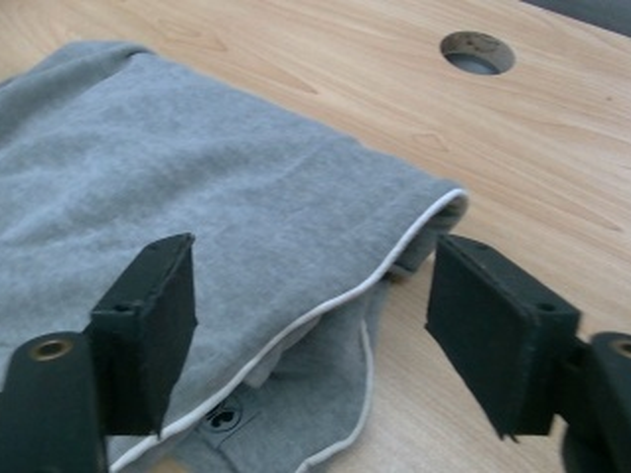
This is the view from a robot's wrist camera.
1. What's the depth of the spot at pixel [511, 46] in this frame?
Roughly 30.7cm.
2. What's the distance to the spot at pixel [420, 105] from the camera position?
Close to 26.5cm.
3. Please report the distance between the lens and the spot at pixel [602, 168].
Looks like 24.8cm.
4. Of the spot at pixel [200, 81] and the spot at pixel [135, 292], which sits deeper in the scene?
The farther one is the spot at pixel [200, 81].
5. The spot at pixel [271, 383] — depth?
15.7cm from the camera.
6. Camera-to-spot at pixel [253, 215] range?
The spot at pixel [253, 215] sits about 16.4cm away.
7. How far apart, point to point, are the spot at pixel [271, 383] and the spot at pixel [200, 81]?
About 14.5cm, straight-line.
8. Please compute the straight-line distance between the spot at pixel [420, 105] and the spot at pixel [135, 292].
~23.3cm
